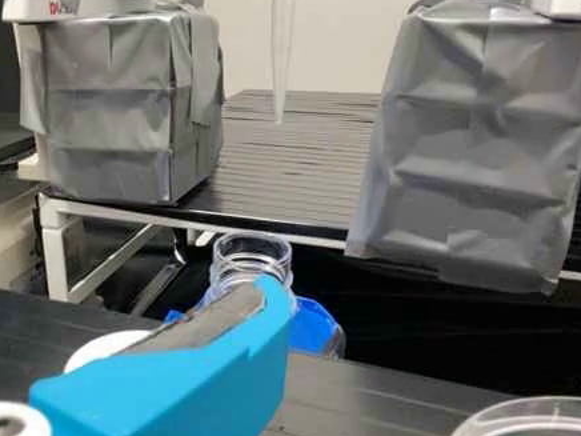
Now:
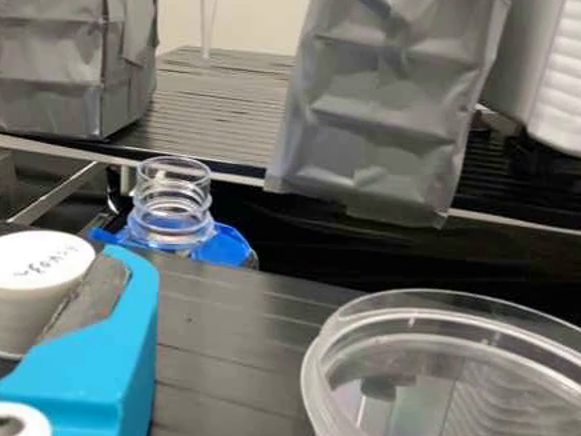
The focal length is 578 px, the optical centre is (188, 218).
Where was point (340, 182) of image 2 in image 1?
[431, 246]
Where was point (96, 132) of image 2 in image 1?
[166, 197]
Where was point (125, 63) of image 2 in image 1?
[193, 125]
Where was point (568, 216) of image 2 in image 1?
out of view
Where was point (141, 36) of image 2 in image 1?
[208, 96]
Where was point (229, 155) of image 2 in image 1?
[304, 215]
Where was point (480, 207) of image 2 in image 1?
out of view
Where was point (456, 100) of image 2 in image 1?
[562, 158]
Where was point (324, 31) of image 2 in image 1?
[407, 90]
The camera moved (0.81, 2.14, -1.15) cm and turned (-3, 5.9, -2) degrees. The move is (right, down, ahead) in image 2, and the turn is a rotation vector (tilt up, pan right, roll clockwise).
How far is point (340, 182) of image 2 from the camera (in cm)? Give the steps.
Same point in image 1: (431, 246)
Lens distortion: small
Without the rotation = (431, 246) rotated by (3, -5.9, 2) degrees = (363, 222)
Disparity in y = 222 − 182 = 40 px
Pixels from centre = 222 − 218 = 4 px
Depth = (focal length × move down − pixels from centre × move ahead) ÷ disparity = (578 × 2.14 − 4 × (-1.15)) ÷ 40 = (1236.92 − (-4.6)) ÷ 40 = 1241.52 ÷ 40 = 31.0 cm
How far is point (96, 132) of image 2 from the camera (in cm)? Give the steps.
Same point in image 1: (166, 197)
Lens distortion: small
Without the rotation = (166, 197) rotated by (3, -5.9, 2) degrees = (107, 164)
Disparity in y = 164 − 132 = 32 px
Pixels from centre = 164 − 218 = -54 px
Depth = (focal length × move down − pixels from centre × move ahead) ÷ disparity = (578 × 2.14 − (-54) × (-1.15)) ÷ 32 = (1236.92 − 62.1) ÷ 32 = 1174.82 ÷ 32 = 36.7 cm
